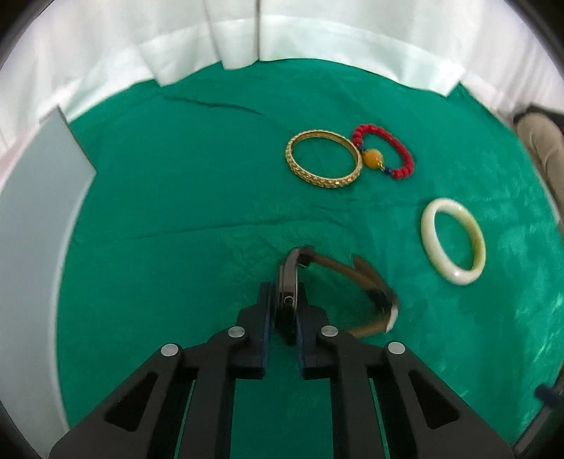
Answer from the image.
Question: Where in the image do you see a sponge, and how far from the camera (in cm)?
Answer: I can't find the sponge in this picture.

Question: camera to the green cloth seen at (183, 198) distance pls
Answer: It's roughly 15.6 cm from the lens.

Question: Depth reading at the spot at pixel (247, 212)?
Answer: I'd estimate 15.1 cm.

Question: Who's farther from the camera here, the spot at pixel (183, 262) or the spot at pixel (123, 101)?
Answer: The spot at pixel (123, 101), it's more distant.

